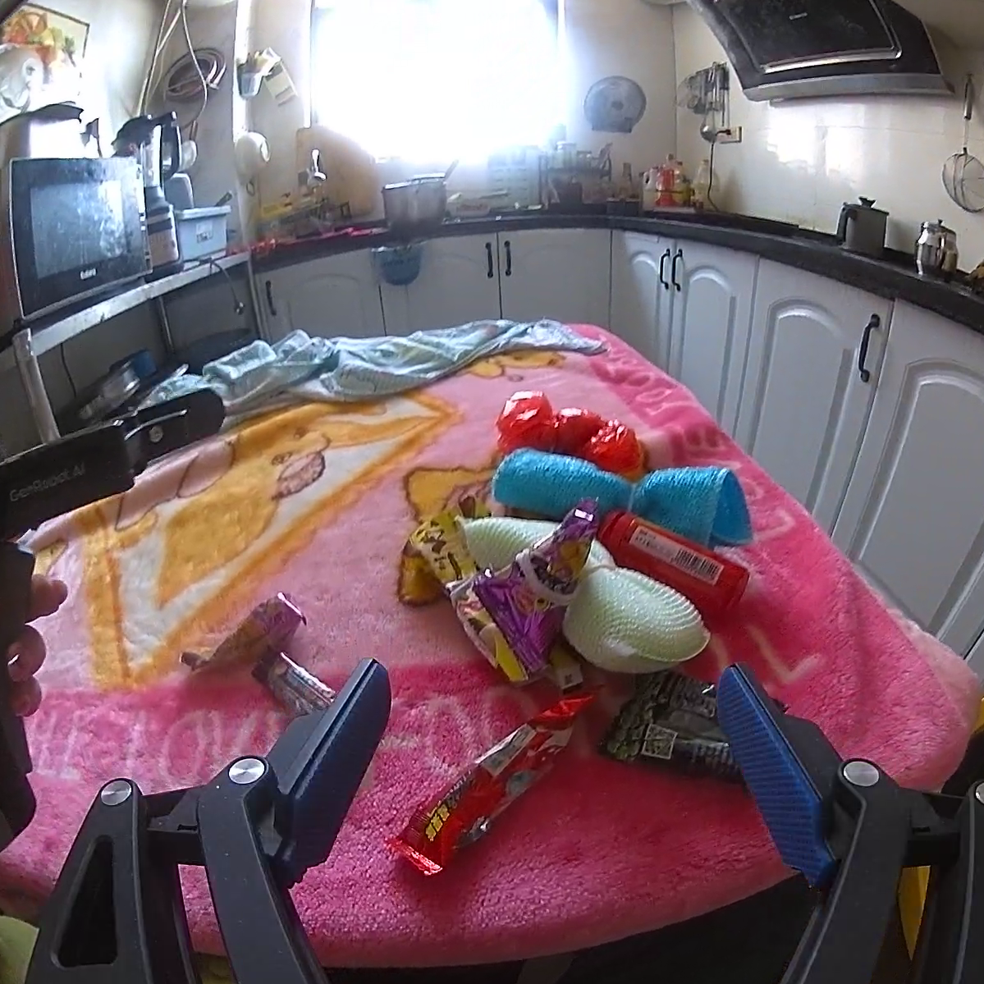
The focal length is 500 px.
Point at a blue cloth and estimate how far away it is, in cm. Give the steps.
Pixel: (615, 492)
Edges: (493, 486), (746, 510)
Span in the image = sqrt((746 - 493)**2 + (510 - 486)**2) = 254 px
Actual span ~ 16.3 cm
Distance from the camera = focal length * actual span / span in the image = 500 * 16.3 / 254 = 32.1 cm
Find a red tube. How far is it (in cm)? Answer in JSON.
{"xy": [673, 559], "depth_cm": 27.9}
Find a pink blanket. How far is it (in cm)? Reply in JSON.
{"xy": [640, 828], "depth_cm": 18.4}
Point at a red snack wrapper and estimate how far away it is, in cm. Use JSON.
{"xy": [493, 787], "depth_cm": 18.9}
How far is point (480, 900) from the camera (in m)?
0.16
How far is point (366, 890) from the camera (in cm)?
15.7
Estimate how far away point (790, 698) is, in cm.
22.9
